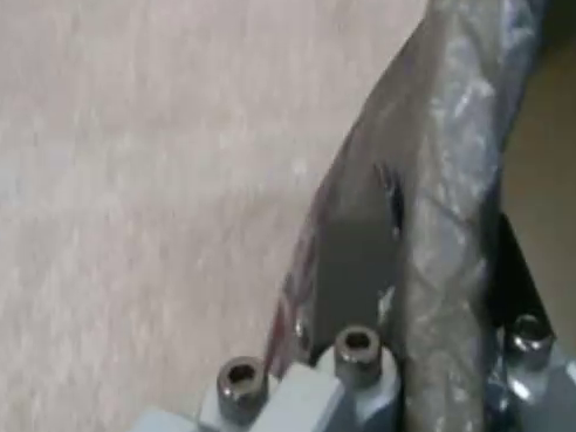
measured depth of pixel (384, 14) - 46.0 cm.
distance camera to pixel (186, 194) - 40.3 cm.
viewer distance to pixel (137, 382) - 35.3 cm.
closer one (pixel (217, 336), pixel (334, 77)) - Pixel (217, 336).
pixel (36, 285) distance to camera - 37.9 cm.
